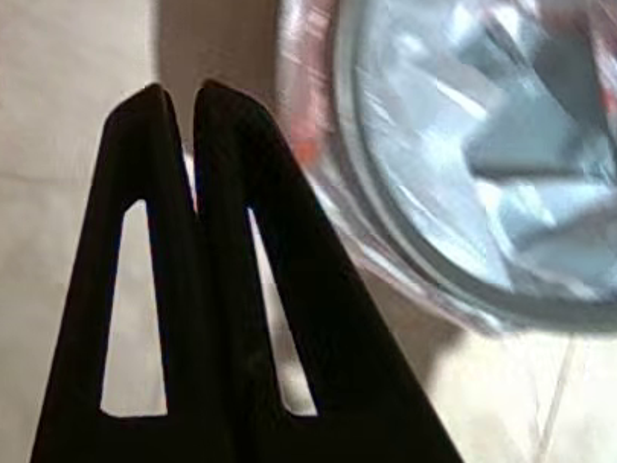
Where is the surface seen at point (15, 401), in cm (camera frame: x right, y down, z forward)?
(-22.7, 13.2, 74.6)

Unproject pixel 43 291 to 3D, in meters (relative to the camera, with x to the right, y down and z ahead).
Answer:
(-0.203, 0.046, 0.734)

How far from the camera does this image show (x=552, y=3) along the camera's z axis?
0.597m

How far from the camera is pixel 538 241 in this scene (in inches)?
21.29

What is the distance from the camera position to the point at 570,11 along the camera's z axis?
23.43 inches

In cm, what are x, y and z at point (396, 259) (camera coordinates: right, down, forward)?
(3.7, 1.2, 48.8)

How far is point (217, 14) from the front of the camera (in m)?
0.718

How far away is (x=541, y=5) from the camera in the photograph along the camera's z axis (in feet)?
1.966

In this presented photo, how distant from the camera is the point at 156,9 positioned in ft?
2.324

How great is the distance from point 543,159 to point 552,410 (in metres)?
0.310

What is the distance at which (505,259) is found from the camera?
1.667ft

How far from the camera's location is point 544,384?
82.7cm

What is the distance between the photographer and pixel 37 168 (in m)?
0.714
